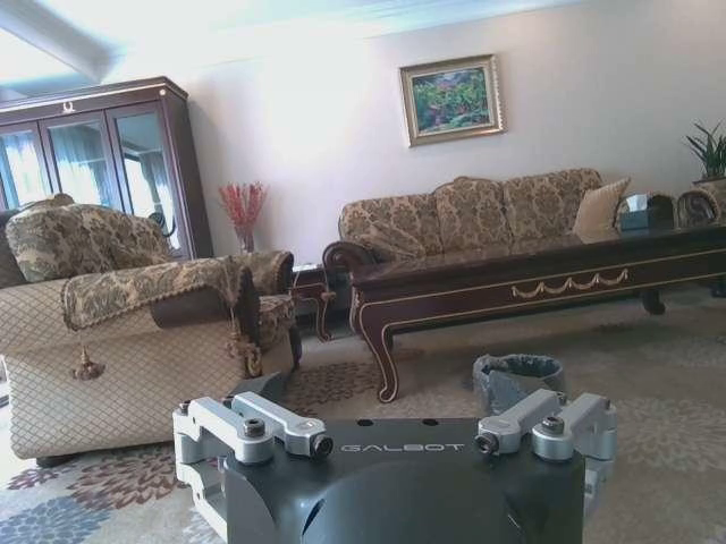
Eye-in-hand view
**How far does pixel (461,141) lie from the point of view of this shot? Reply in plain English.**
The camera is separated from pixel (461,141) by 371.3 centimetres.

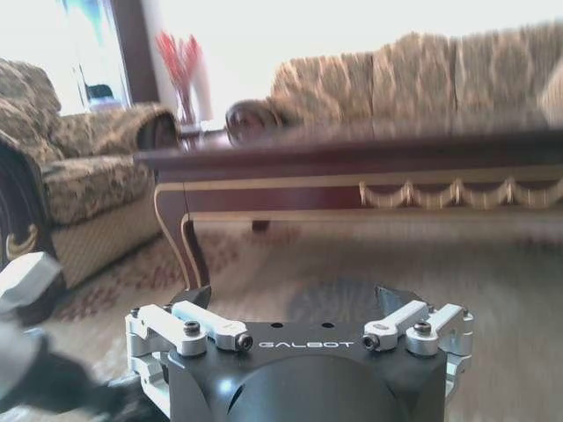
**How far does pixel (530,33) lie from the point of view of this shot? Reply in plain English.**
The camera is separated from pixel (530,33) by 208.1 centimetres.

